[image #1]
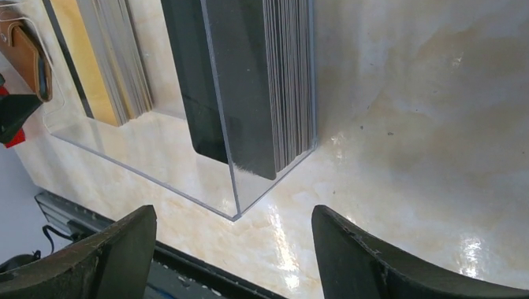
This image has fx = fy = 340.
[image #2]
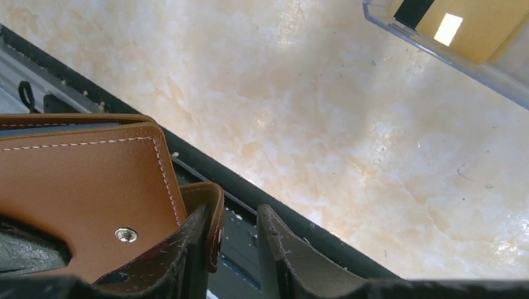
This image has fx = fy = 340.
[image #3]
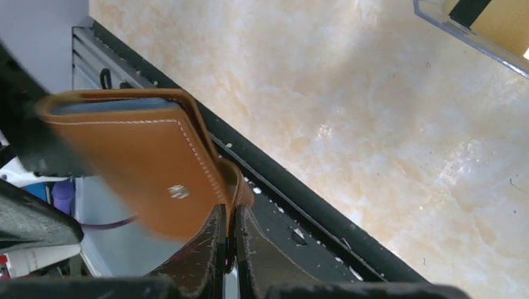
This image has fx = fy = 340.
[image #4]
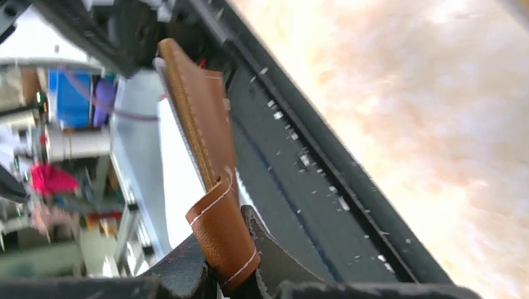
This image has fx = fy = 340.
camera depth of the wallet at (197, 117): 10 centimetres
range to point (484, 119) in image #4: 23 centimetres
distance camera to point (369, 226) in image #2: 26 centimetres
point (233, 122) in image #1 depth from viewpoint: 12 centimetres
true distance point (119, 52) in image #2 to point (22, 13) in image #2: 20 centimetres
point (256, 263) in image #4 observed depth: 8 centimetres
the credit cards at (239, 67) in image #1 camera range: 12 centimetres
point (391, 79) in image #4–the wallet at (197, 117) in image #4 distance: 23 centimetres
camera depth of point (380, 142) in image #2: 24 centimetres
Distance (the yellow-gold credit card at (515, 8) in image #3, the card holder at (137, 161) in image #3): 19 centimetres
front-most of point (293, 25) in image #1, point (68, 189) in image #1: Point (293, 25) in image #1
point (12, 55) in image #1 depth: 37 centimetres
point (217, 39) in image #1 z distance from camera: 11 centimetres
